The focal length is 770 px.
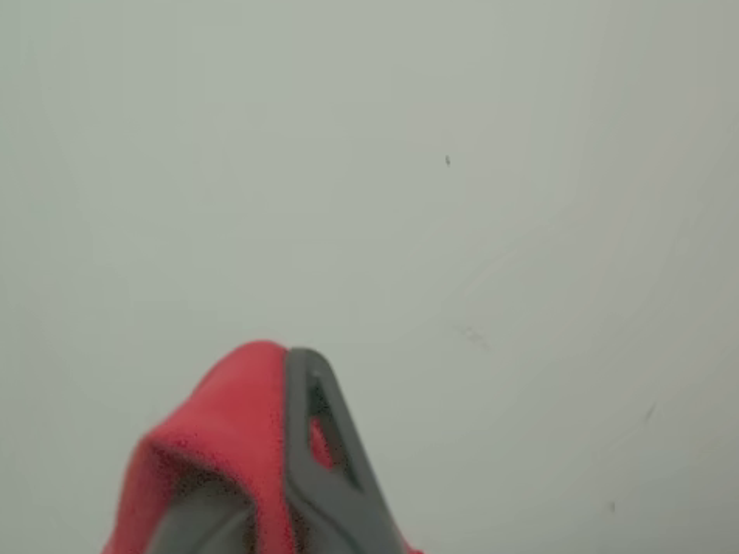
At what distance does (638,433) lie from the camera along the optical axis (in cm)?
72.7

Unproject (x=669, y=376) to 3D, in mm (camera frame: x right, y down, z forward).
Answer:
(272, 92, 716)

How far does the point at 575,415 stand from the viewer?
722 millimetres

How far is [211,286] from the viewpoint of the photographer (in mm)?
695

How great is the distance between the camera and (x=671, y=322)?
2.318 ft

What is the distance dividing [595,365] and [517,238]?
0.140 m

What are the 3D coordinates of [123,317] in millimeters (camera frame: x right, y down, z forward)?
(-236, 38, 699)

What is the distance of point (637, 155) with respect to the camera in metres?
0.677

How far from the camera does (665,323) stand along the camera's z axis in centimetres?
70.7

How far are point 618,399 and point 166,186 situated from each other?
460mm

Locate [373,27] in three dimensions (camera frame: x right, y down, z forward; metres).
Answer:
(0.001, -0.211, 0.656)

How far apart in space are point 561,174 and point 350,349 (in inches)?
9.52

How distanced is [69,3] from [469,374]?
0.489m

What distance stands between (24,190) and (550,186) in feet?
1.559

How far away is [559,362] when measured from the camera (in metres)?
0.713

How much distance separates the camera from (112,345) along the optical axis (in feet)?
2.308

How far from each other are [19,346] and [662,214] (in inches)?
23.83

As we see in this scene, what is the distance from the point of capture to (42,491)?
73.0 centimetres
